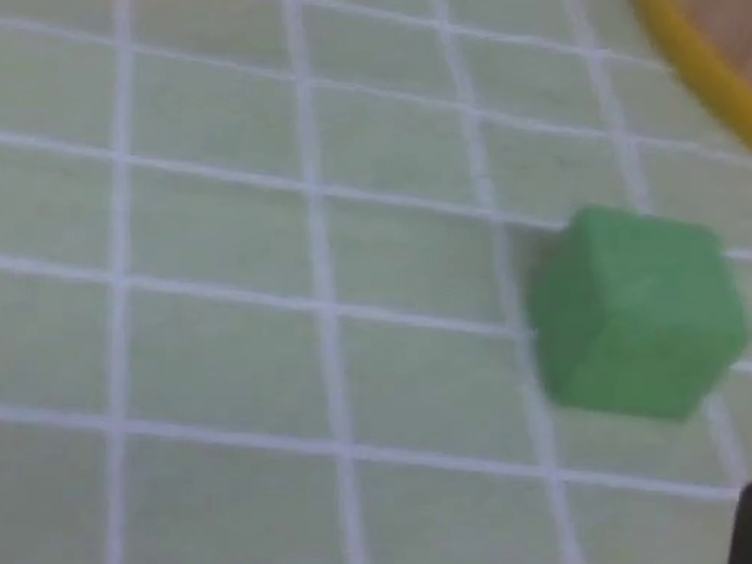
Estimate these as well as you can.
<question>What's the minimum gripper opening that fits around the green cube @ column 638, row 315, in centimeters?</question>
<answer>5.3 cm</answer>
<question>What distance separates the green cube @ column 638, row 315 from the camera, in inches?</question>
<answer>11.4 in</answer>
